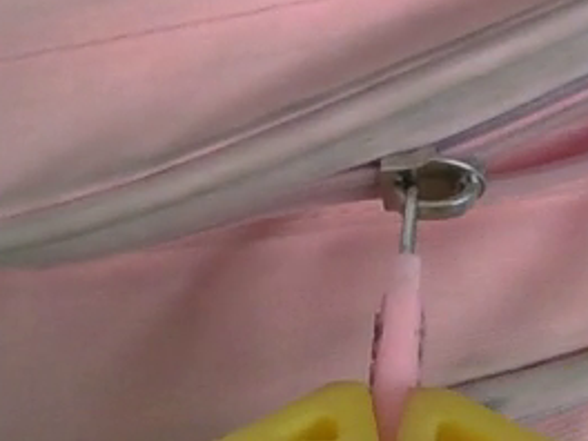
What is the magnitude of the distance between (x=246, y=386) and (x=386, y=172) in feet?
0.122

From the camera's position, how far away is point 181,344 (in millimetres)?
130

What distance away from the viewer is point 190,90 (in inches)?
5.18

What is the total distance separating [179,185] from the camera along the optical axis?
0.122 meters

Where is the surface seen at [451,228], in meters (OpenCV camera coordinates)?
(0.023, 0.001, 0.130)

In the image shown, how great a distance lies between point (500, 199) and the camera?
0.132m

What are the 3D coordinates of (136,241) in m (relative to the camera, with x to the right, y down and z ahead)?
(-0.022, 0.003, 0.128)

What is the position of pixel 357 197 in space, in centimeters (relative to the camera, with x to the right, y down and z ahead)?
(0.9, -0.4, 12.9)

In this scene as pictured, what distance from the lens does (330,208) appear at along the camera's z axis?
132 millimetres

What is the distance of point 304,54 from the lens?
0.131m

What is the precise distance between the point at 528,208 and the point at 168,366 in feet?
0.191

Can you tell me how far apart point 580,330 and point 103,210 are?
0.233ft

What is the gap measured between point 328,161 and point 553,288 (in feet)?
0.134

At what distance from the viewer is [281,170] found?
118mm

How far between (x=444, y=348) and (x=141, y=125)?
0.179ft

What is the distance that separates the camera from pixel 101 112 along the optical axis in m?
0.132

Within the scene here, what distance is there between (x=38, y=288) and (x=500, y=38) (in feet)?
0.243

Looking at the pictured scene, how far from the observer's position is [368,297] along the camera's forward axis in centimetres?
13.1
